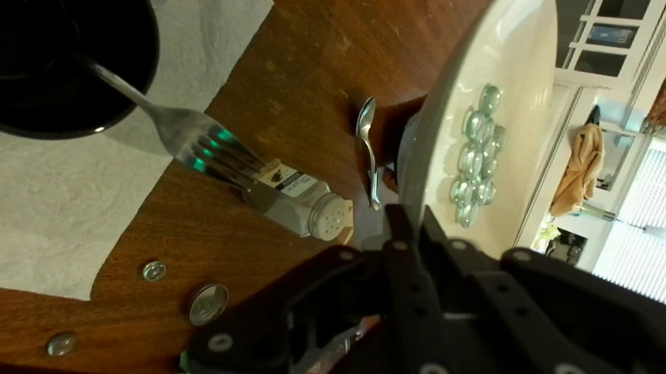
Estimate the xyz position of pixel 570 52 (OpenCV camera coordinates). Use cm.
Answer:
(117.2, -68.3, 191.3)

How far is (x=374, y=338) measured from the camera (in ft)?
0.293

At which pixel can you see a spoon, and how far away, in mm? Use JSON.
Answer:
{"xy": [363, 135], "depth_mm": 475}

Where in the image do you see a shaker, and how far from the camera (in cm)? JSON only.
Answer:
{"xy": [291, 197], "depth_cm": 30.8}

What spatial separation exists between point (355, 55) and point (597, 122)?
2015 millimetres

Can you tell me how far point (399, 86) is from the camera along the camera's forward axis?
53.2cm

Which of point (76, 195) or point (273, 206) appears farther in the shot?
point (273, 206)

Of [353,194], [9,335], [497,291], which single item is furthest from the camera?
[353,194]

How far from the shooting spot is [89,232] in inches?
10.34

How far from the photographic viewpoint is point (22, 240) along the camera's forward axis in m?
0.233

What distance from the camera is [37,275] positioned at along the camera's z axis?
0.806 feet

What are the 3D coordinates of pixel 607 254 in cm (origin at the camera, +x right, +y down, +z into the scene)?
(152.7, 37.4, 215.3)

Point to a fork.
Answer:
(179, 130)

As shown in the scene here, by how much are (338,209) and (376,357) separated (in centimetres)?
23.4

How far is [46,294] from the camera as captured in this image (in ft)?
0.831

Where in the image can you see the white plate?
(520, 98)

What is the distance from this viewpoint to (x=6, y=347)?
0.246 meters

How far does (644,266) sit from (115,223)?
2590 mm

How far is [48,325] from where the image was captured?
0.262 m

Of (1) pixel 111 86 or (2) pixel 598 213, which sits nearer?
(1) pixel 111 86

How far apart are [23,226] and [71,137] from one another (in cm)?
11.9
